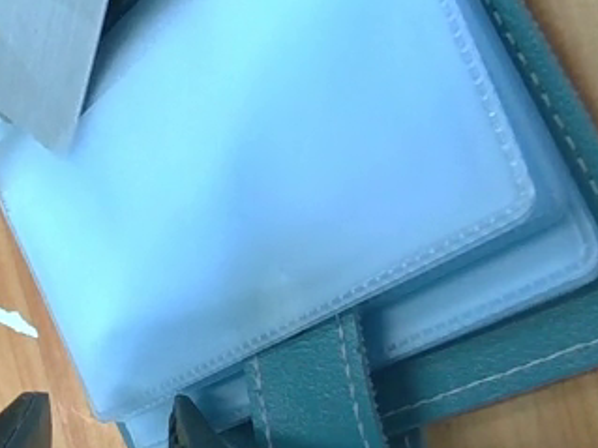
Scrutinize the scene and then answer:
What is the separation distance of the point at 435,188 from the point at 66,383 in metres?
0.101

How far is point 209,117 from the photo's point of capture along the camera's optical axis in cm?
12.6

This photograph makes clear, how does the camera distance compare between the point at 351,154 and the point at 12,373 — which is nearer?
the point at 351,154

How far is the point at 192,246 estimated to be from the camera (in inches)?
5.12

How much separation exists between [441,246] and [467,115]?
0.016 meters

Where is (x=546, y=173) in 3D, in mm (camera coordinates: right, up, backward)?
(28, 5, -101)

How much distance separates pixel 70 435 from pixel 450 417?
8.9cm

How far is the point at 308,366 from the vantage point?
0.394 feet

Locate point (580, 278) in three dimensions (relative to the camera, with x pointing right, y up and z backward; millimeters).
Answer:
(32, -7, -101)

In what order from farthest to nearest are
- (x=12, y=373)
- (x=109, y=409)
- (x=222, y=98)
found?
(x=12, y=373), (x=109, y=409), (x=222, y=98)

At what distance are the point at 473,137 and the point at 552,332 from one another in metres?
0.027

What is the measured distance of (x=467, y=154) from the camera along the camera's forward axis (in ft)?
0.346

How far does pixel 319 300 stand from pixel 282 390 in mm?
15

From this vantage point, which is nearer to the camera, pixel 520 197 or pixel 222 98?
pixel 520 197

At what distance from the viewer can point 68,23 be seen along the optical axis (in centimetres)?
13.4

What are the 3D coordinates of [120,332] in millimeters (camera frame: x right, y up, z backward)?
(-32, -19, -141)

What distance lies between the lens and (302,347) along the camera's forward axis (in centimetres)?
12.0

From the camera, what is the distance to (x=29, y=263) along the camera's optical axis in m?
0.157

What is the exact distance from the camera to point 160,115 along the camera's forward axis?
131 mm

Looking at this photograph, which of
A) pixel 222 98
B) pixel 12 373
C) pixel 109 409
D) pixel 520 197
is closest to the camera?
pixel 520 197

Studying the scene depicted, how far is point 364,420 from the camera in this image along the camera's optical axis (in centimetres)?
11.6

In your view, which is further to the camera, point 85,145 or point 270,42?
point 85,145

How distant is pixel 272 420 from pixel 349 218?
0.110ft
